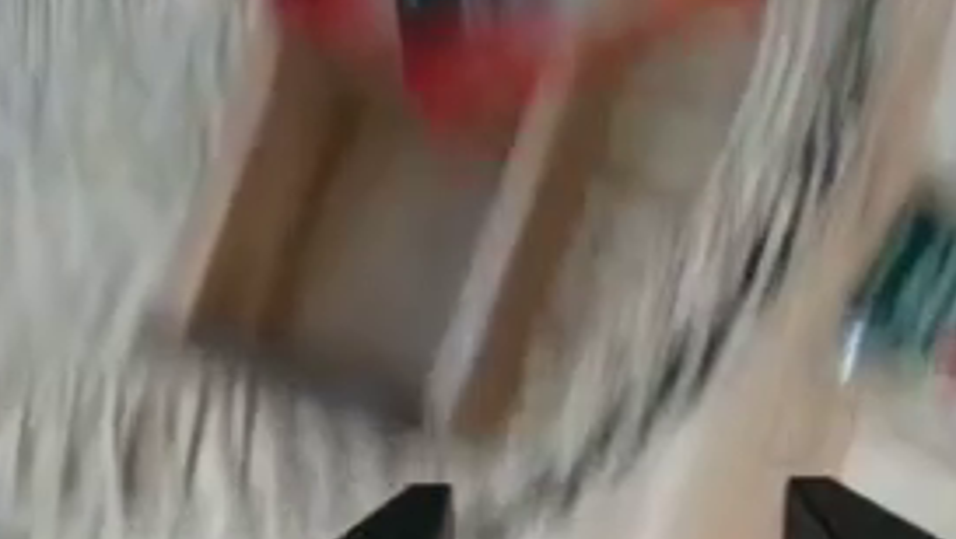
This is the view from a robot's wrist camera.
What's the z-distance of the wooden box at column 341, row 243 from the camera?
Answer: About 0.310 m
